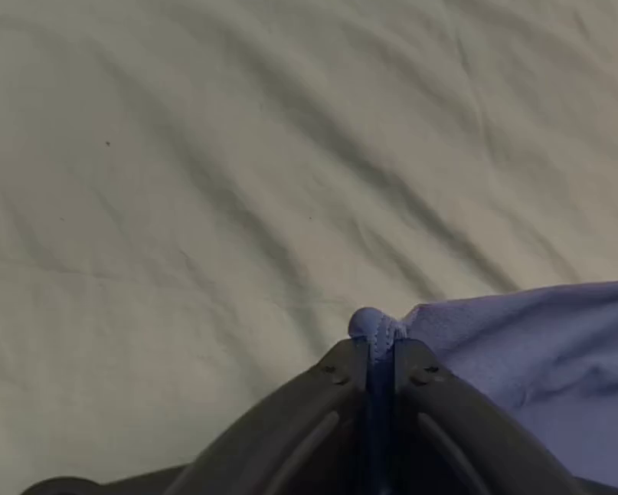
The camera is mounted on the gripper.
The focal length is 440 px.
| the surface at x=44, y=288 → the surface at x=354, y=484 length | 173 mm |
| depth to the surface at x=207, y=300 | 186 mm |
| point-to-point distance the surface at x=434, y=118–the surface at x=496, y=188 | 52 mm |
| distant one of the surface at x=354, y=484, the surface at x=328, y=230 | the surface at x=328, y=230 |
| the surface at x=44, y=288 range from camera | 192 mm |
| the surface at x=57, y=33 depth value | 275 mm |
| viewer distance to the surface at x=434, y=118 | 217 mm |
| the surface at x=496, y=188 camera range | 197 mm |
